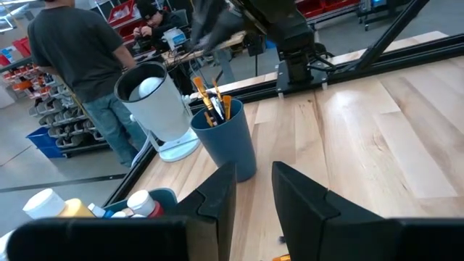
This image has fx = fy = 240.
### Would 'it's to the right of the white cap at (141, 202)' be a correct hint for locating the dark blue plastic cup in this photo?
Yes.

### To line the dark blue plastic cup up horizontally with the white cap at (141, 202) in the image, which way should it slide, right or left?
Left.

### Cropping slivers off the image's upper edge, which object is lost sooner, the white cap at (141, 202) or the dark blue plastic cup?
The dark blue plastic cup.

